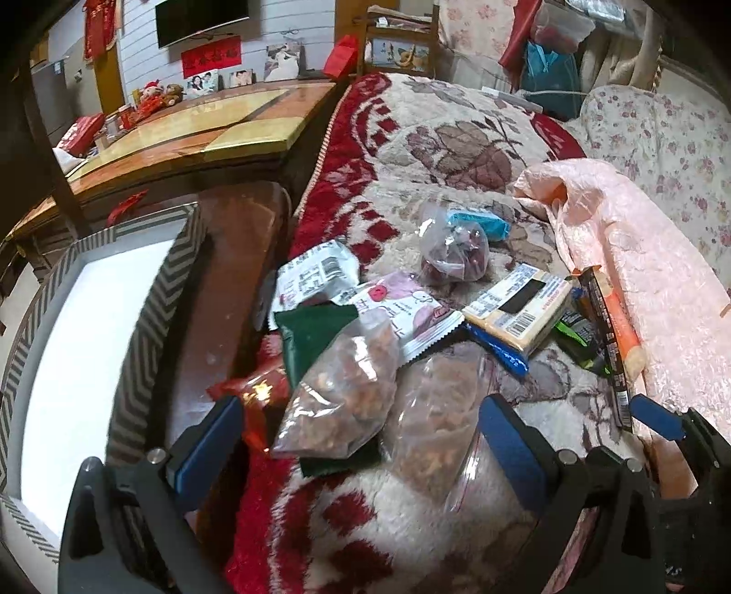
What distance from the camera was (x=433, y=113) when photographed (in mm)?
355

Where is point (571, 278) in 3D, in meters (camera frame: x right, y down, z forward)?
(0.189, -0.033, 0.200)

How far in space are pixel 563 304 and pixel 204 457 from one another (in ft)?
0.801

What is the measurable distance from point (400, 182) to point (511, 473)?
0.349 m

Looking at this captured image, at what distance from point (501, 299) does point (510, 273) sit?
0.066 meters

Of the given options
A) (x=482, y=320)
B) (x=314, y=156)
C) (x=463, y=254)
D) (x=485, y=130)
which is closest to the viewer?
(x=482, y=320)

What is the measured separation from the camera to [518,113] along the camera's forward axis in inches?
15.65

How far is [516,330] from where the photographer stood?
0.163m

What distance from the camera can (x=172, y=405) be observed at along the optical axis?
14.5cm

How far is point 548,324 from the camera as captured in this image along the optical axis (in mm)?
172

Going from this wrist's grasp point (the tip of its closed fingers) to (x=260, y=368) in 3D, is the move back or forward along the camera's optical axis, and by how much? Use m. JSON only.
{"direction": "forward", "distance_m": 0.022}

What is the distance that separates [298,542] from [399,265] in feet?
0.718

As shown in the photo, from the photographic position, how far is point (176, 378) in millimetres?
156

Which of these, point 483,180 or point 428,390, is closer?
point 428,390

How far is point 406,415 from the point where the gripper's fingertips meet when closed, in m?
0.026

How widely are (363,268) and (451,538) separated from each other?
8.23 inches

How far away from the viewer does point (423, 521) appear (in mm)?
122

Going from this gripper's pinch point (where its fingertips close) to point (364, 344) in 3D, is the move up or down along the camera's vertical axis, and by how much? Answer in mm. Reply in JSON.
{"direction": "up", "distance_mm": 21}

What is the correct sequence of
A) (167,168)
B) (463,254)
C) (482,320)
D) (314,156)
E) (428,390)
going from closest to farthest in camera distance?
(428,390) → (482,320) → (463,254) → (167,168) → (314,156)

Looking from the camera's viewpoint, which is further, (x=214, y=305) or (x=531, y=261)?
(x=531, y=261)

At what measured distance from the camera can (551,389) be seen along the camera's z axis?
0.527ft

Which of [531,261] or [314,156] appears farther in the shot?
[314,156]

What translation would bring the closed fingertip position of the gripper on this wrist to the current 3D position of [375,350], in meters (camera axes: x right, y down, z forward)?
(0.007, -0.018, -0.001)

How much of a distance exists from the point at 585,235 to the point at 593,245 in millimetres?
18

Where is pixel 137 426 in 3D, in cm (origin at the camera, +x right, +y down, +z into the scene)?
(-13.6, 6.8, 11.9)

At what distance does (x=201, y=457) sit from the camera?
69 mm

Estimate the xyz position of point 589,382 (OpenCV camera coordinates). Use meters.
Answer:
(0.183, 0.055, 0.166)
